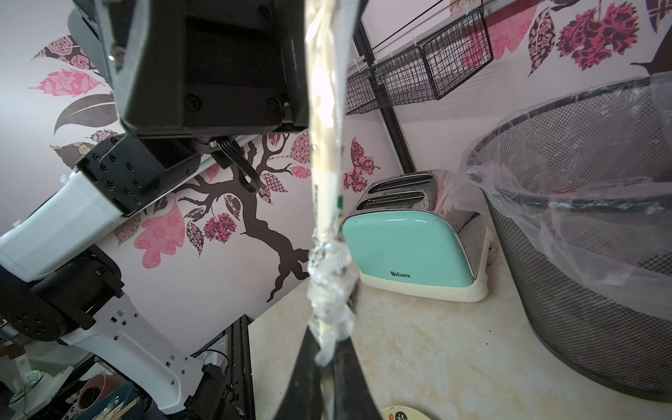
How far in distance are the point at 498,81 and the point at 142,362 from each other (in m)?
0.78

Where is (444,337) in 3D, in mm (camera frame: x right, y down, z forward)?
(207, 223, 414)

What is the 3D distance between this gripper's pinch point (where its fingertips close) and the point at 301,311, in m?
0.60

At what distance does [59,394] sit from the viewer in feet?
2.84

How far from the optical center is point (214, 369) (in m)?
0.43

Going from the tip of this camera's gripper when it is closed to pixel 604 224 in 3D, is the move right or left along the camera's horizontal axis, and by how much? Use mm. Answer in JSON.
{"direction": "right", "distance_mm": 202}

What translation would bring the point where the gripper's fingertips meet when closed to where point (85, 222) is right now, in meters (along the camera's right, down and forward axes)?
(-0.240, -0.032, 0.137)

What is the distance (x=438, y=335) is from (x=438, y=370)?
0.06m

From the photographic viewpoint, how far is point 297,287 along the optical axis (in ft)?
2.42

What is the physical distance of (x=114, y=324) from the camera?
0.33 metres

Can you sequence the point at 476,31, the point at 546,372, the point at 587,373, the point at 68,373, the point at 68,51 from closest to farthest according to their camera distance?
1. the point at 587,373
2. the point at 546,372
3. the point at 476,31
4. the point at 68,51
5. the point at 68,373

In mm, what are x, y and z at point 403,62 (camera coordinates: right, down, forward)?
(200, -344, 620)

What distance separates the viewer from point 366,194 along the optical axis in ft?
1.86

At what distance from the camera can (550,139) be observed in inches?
12.89

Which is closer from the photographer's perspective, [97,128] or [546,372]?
[546,372]

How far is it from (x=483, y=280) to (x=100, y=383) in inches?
39.59

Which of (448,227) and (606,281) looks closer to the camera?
(606,281)

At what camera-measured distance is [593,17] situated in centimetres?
34.0

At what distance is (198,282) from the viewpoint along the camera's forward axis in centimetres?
69.2

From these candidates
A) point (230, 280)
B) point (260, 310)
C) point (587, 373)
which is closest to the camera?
point (587, 373)

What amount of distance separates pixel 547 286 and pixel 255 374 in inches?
22.92

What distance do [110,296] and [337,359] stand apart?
0.41 m

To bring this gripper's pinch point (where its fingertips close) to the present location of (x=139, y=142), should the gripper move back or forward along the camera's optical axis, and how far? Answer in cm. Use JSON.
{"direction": "forward", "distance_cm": 8.8}

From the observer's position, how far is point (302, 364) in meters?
0.07

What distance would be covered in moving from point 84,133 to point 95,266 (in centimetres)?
39.5

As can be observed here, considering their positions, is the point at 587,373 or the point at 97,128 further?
the point at 97,128

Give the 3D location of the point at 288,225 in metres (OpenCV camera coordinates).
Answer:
(-0.125, 0.071, 0.760)
